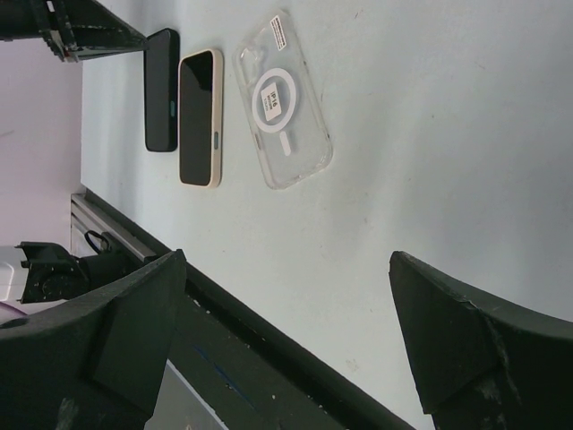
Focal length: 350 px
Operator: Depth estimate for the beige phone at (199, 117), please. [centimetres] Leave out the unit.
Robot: 39.2
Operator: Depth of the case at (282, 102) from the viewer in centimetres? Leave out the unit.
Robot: 30.7
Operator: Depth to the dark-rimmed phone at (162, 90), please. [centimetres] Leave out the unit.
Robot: 44.2
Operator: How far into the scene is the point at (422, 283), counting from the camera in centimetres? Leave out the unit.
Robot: 11.3
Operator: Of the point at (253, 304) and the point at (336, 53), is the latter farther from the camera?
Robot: no
